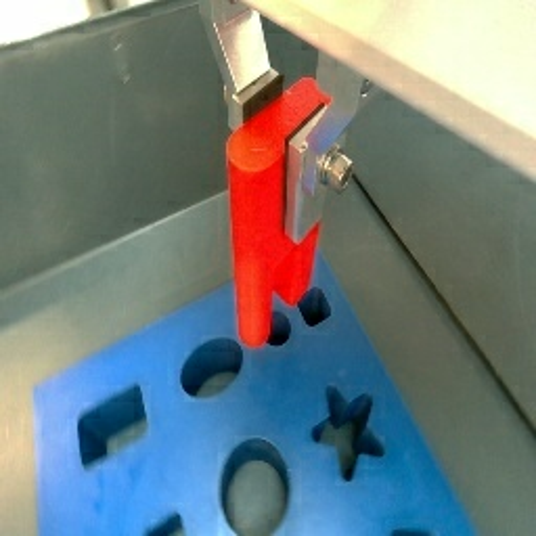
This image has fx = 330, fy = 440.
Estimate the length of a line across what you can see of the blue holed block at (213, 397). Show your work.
Actual size ≈ 24.9 cm
Opposite edges: (34, 397), (398, 397)
Apparent size = 398 − 34 = 364 px
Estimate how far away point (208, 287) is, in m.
0.320
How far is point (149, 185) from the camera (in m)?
0.338
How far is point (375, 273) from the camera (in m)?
0.326
